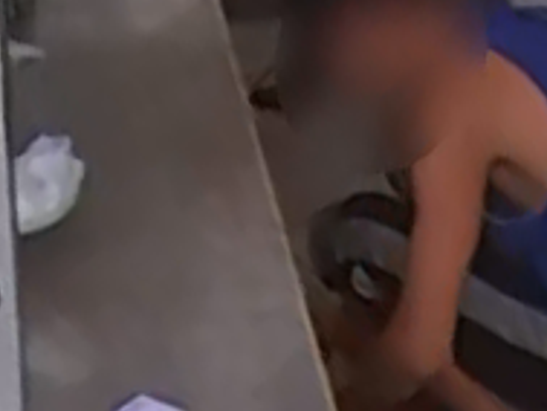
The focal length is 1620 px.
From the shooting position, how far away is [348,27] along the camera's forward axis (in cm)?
220.2

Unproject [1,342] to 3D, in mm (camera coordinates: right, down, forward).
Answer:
(-88, 45, 522)

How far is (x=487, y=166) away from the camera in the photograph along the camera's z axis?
1.888 meters

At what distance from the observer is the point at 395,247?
186.5cm

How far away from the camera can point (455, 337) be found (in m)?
1.820

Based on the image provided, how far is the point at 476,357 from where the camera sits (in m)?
1.846

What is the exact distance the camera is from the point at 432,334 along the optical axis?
1.832 m

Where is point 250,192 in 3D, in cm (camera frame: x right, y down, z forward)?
(-1.8, -1.0, 124.1)

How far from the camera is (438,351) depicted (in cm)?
183.5

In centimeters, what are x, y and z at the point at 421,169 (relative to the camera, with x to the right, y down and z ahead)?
(16.5, -4.1, 186.1)

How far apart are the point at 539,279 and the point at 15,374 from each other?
1.423m

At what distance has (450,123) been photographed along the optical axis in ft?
6.208

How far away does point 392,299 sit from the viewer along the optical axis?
1872mm
